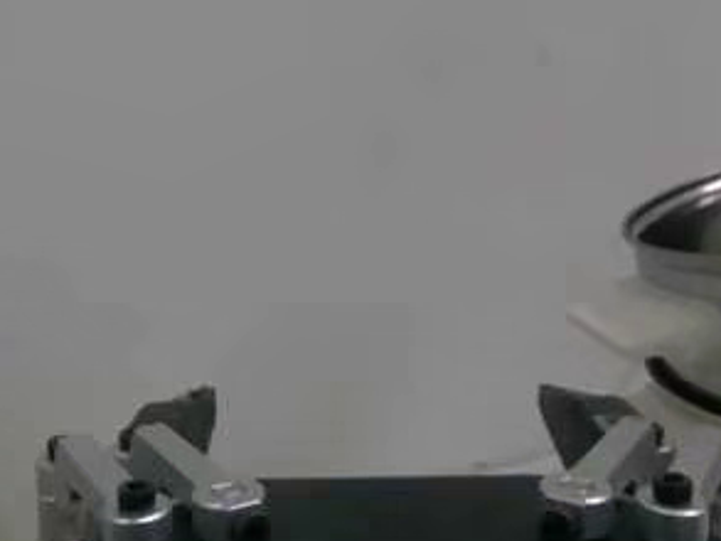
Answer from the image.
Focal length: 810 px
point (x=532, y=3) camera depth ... 638 mm
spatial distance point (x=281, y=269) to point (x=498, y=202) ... 186 mm
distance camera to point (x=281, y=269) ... 664 mm
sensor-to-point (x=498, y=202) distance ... 667 mm
